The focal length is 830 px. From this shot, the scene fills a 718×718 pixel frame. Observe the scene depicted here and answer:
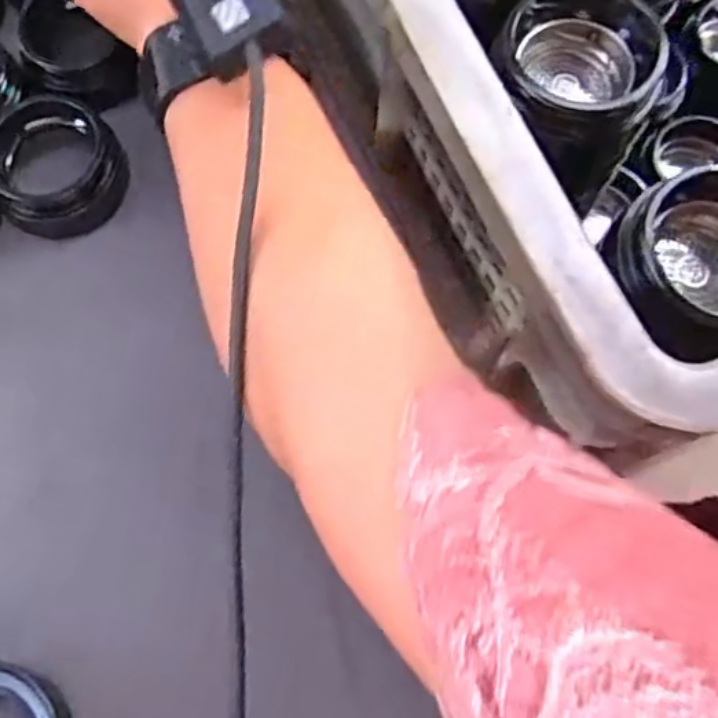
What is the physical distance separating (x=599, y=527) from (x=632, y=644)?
30mm

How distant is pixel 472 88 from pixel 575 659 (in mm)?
201

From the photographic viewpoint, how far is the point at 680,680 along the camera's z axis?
7.20 inches

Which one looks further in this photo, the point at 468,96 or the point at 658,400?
the point at 468,96

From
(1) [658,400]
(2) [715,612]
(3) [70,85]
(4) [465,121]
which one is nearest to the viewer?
(2) [715,612]

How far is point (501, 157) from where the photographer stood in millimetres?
294

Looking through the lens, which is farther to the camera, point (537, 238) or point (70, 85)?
point (70, 85)

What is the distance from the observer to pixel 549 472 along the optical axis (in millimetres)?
225

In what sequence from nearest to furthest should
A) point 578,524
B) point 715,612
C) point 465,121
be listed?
point 715,612 → point 578,524 → point 465,121

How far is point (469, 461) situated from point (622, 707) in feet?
0.226

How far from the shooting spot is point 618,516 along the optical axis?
8.48 inches

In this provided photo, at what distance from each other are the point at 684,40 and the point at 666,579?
1.470ft

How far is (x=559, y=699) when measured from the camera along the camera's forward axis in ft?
0.640

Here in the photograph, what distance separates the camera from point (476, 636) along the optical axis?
21.0 cm

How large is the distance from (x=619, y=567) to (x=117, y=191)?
305 millimetres

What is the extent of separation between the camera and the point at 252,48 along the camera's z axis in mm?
281

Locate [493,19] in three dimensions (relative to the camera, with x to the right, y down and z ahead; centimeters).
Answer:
(5.4, -13.9, 33.3)

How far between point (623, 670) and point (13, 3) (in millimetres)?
452

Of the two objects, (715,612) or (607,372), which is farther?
(607,372)

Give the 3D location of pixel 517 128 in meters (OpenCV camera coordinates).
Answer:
(0.057, -0.084, 0.299)

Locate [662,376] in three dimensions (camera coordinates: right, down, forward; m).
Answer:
(0.096, 0.005, 0.275)

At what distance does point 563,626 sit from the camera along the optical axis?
198mm

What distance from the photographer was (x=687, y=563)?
0.205 metres
